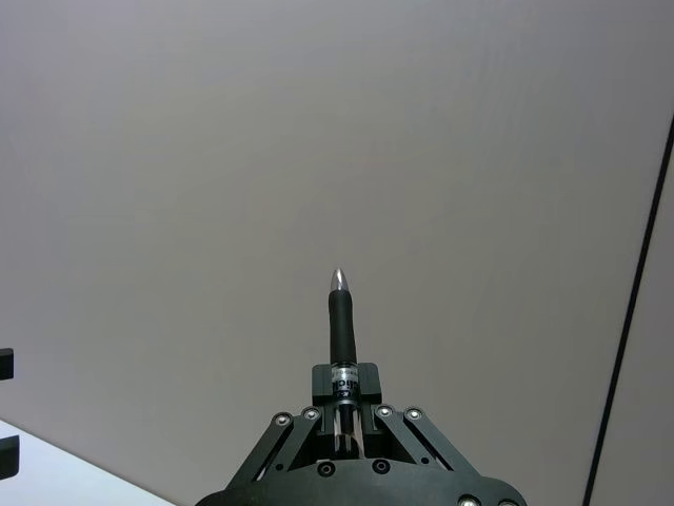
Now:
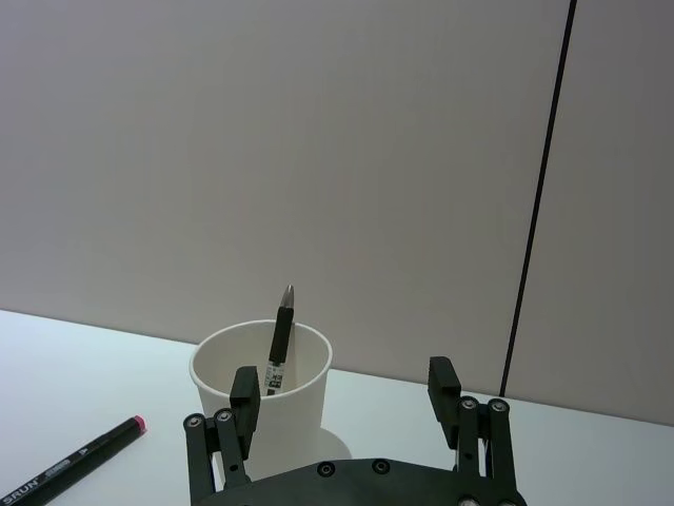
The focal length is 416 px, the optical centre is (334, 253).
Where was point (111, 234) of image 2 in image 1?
[126, 357]
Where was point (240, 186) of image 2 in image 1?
[273, 341]
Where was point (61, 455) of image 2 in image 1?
out of view
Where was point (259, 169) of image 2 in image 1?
[297, 328]
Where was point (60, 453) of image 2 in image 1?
out of view
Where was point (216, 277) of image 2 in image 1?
[222, 433]
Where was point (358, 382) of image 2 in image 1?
out of view
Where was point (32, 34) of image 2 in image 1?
[118, 160]
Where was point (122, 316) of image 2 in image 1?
[109, 449]
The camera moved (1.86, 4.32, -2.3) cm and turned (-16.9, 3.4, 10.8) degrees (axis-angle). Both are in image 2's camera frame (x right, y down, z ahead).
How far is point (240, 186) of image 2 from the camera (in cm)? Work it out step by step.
In image 1: (273, 341)
Lens distortion: small
With the camera's turn undone = (273, 341) rotated by (16.9, -3.4, -10.8) degrees = (255, 230)
Shift in y = 230 - 186 = 44 px
Pixels from centre = 230 - 253 = -23 px
Depth = (focal length * move down - pixels from centre * move ahead) / shift = (416 * 4.32 - (-23) * (-2.3)) / 44 = (1797.12 - 52.9) / 44 = 1744.22 / 44 = 39.6 cm
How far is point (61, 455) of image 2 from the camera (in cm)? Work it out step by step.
In image 1: out of view, so can't triangulate
Depth by eye: about 33.3 cm
